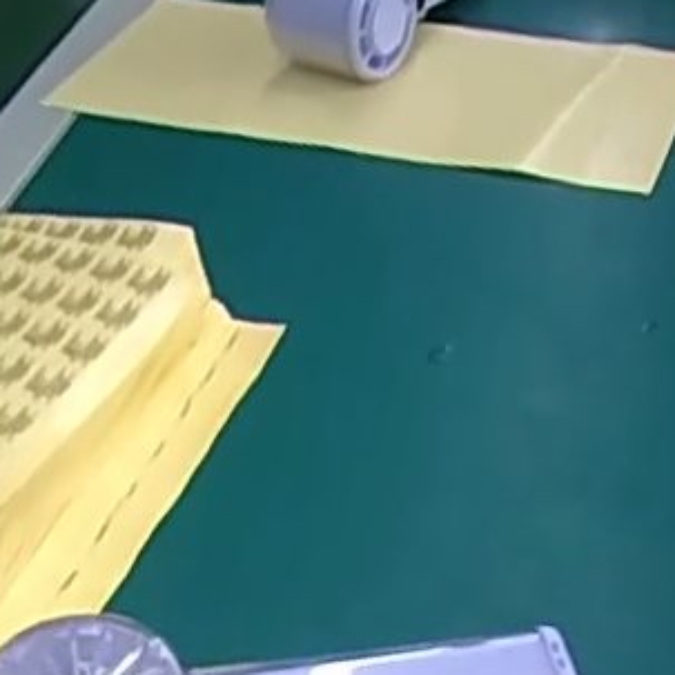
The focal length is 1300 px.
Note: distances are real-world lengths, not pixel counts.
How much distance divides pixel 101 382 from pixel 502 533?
15.0cm

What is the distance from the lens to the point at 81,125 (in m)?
0.672

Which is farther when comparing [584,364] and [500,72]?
[500,72]

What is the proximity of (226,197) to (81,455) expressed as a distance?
8.83 inches

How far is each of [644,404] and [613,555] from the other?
3.35 inches

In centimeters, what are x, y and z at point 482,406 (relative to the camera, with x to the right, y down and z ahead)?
(5.3, 2.5, 47.7)

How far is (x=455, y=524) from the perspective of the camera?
1.398ft

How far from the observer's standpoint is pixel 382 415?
478 millimetres

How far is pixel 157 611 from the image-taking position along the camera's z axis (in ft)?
1.380

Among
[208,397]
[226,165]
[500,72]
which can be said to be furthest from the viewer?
[500,72]

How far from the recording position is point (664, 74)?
0.670 meters

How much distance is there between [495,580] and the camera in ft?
1.337

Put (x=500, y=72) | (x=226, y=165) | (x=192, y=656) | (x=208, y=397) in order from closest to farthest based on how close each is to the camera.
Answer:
(x=192, y=656) → (x=208, y=397) → (x=226, y=165) → (x=500, y=72)

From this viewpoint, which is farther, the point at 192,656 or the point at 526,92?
the point at 526,92

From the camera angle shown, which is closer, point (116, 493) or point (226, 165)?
point (116, 493)

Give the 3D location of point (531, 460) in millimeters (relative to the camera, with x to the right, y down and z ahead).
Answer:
(68, 43, 455)

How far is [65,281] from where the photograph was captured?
1.624ft

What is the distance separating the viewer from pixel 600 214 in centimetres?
57.5

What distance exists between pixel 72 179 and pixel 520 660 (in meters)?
0.421

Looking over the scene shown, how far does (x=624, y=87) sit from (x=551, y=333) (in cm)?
20.5

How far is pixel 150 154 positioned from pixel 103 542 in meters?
0.274

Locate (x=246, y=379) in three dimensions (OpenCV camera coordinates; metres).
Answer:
(-0.035, 0.017, 0.505)

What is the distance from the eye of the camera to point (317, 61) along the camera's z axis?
0.671m
